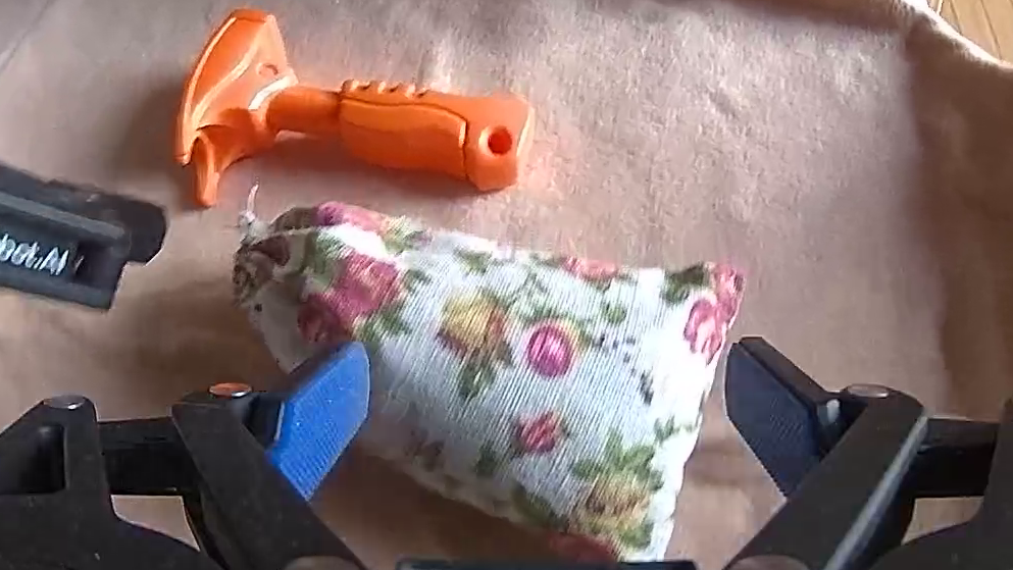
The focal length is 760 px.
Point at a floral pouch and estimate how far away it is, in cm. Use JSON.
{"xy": [539, 385], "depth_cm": 18.3}
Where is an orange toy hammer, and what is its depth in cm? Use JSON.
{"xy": [244, 96], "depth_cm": 26.9}
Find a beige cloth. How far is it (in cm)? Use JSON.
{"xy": [929, 215], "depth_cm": 26.3}
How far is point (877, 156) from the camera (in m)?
0.281
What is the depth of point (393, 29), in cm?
32.3
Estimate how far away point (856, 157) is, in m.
0.281
